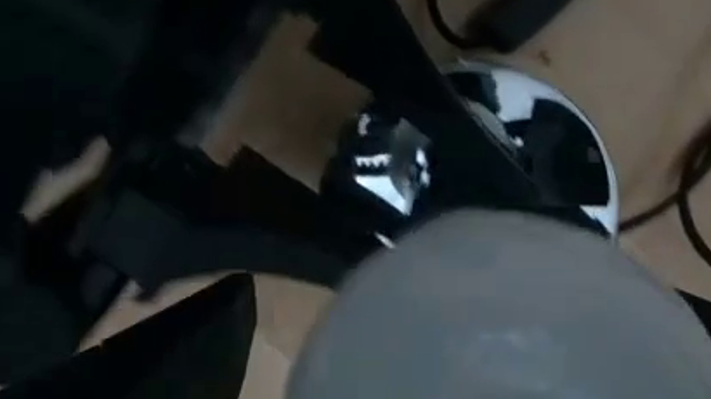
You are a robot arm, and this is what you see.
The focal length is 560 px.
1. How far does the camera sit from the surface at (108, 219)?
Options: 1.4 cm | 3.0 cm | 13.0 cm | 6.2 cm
13.0 cm
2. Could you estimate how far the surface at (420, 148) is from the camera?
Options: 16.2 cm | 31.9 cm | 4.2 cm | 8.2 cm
16.2 cm
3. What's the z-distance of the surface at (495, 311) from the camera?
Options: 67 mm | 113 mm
67 mm
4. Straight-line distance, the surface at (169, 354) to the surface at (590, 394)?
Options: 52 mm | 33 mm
52 mm
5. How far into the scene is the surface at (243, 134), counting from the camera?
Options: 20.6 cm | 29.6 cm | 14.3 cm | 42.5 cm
20.6 cm
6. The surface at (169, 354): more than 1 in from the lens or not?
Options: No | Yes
Yes
